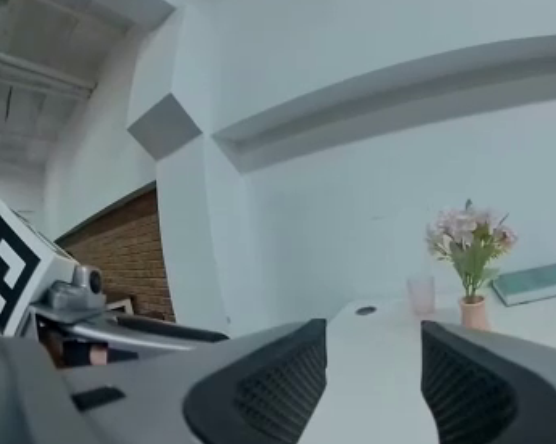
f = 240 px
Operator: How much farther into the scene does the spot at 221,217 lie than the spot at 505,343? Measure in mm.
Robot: 977
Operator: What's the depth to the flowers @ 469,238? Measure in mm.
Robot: 283
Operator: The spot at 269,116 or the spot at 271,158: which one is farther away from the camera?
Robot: spot at 271,158
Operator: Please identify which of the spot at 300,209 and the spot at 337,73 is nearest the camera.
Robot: spot at 337,73
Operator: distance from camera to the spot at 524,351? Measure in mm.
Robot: 48
